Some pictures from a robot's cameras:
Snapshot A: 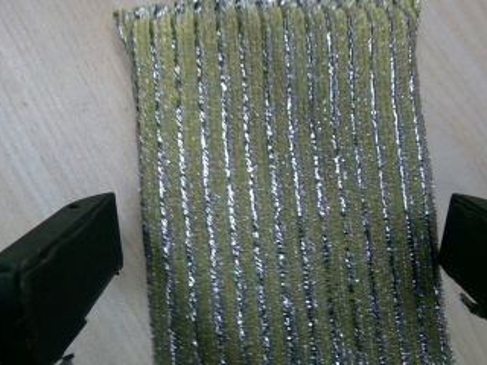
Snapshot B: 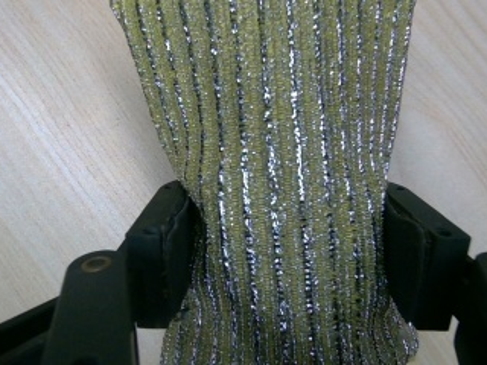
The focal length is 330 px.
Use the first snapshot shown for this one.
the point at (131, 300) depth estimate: 4 inches
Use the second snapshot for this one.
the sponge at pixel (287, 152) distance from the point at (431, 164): 3 inches
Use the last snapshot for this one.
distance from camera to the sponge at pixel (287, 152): 3 inches
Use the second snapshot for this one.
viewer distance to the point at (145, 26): 3 inches
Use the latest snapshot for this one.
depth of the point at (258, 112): 3 inches
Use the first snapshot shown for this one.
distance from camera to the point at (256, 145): 4 inches
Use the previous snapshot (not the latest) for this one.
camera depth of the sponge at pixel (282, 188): 4 inches
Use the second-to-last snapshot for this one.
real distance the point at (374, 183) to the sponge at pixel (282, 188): 1 inch
